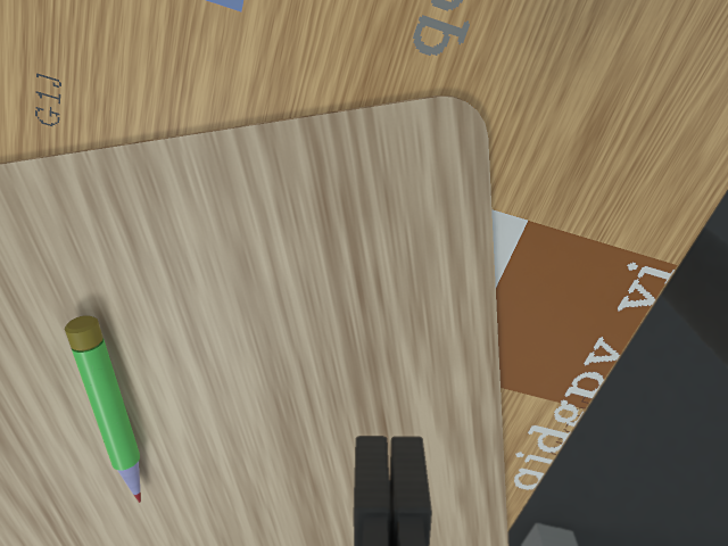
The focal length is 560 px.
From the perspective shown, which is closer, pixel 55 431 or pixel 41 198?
pixel 41 198

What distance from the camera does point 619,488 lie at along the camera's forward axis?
1.404 m

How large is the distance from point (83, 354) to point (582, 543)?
5.370 feet

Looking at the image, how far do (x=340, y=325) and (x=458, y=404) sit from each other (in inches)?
2.24

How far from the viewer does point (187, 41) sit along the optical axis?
0.156 meters

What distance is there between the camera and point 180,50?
0.514 ft

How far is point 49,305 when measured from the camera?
19.3 centimetres

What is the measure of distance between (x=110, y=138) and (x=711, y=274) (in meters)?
0.582

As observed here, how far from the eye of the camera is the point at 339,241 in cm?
18.1

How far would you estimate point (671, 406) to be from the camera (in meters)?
1.279

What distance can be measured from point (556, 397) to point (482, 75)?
0.407 feet

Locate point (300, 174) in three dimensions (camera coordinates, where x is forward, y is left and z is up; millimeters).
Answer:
(171, 19, 30)

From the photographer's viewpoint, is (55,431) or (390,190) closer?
(390,190)

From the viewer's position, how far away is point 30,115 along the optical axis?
0.543ft

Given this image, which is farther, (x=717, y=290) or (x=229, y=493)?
(x=717, y=290)

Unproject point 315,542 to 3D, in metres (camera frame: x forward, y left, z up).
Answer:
(0.251, 0.022, -0.121)

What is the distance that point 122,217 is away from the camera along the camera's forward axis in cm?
17.8

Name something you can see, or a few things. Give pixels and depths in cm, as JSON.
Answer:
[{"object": "pen", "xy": [105, 398], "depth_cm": 20.0}]
